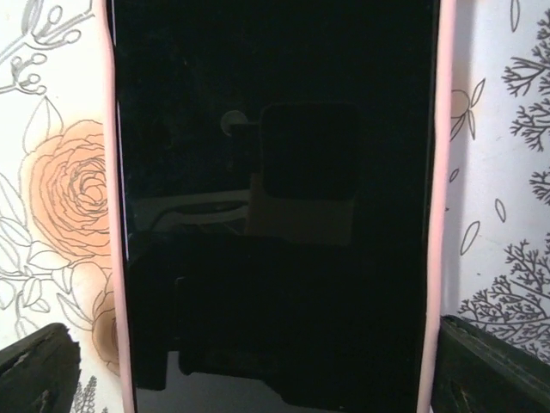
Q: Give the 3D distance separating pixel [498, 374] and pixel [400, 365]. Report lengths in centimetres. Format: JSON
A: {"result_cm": 2.8}
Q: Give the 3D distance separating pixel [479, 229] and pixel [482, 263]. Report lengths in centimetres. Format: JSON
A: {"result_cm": 0.9}
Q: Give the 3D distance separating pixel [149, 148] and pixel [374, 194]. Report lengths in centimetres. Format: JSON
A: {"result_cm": 5.7}
